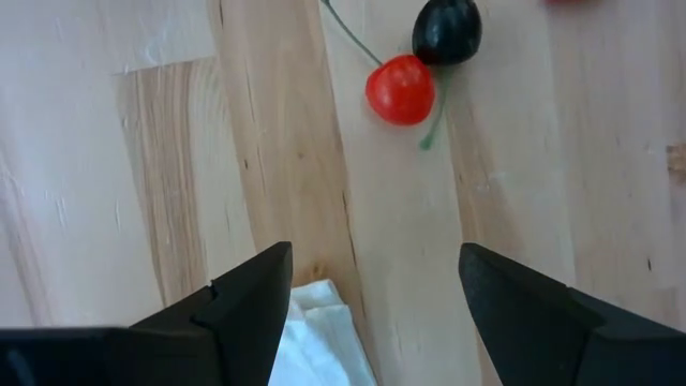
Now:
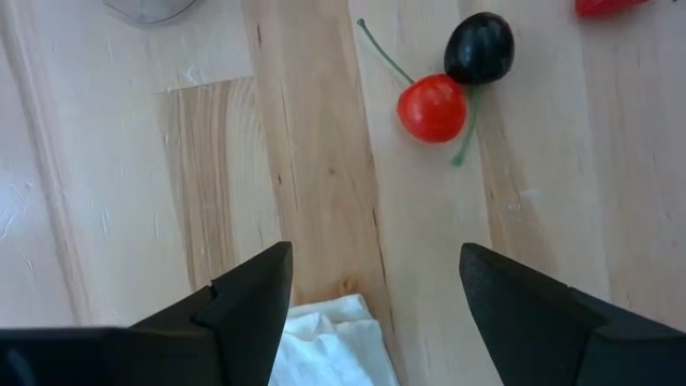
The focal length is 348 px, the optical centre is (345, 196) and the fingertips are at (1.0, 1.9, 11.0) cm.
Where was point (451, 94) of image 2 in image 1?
[420, 76]
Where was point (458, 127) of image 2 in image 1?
[426, 109]
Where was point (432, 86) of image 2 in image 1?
[400, 67]
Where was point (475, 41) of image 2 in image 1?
[442, 21]
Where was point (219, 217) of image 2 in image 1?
[184, 204]
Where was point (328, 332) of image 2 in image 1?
[297, 319]
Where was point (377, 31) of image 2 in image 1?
[344, 10]
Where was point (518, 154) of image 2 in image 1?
[487, 136]
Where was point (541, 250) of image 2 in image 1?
[510, 232]
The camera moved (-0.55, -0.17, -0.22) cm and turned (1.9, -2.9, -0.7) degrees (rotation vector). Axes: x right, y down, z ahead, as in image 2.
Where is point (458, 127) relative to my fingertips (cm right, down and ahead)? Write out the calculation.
Same point in image 1: (426, 109)
Lens distortion: small
Without the rotation = (426, 109) rotated by (-1.9, 2.9, 0.7) degrees = (445, 121)
Parallax in x = 445 − 458 = -13 px
Pixels from centre = 445 − 345 = 100 px
Depth = (focal length × move right − pixels from centre × move ahead) / parallax = (348 × (-0.55) − 100 × (-0.22)) / (-13) = (-191.4 − (-22)) / (-13) = -169.4 / (-13) = 13.0 cm
Right of the camera = (x − centre x) × depth / focal length = (458 − 345) × 13.0 / 348 = 4.2 cm
Down from the camera = (y − centre y) × depth / focal length = (127 − 196) × 13.0 / 348 = -2.6 cm
From the fingertips = (right, down, depth) − fingertips = (4.2, -2.6, 13.0) − (1.0, 1.9, 11.0) = (3.2, -4.5, 2.0) cm
Between the fingers? no
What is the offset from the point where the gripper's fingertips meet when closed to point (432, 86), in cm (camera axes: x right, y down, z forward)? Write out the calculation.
Same point in image 1: (400, 67)
Lens distortion: small
Without the rotation = (400, 67) rotated by (-1.9, 2.9, 0.7) degrees = (419, 80)
Parallax in x = 419 − 432 = -13 px
Pixels from centre = 419 − 345 = 74 px
Depth = (focal length × move right − pixels from centre × move ahead) / parallax = (348 × (-0.55) − 74 × (-0.22)) / (-13) = (-191.4 − (-16.28)) / (-13) = -175.12 / (-13) = 13.5 cm
Right of the camera = (x − centre x) × depth / focal length = (432 − 345) × 13.5 / 348 = 3.4 cm
Down from the camera = (y − centre y) × depth / focal length = (86 − 196) × 13.5 / 348 = -4.3 cm
From the fingertips = (right, down, depth) − fingertips = (3.4, -4.3, 13.5) − (1.0, 1.9, 11.0) = (2.4, -6.2, 2.5) cm
Between the fingers? no
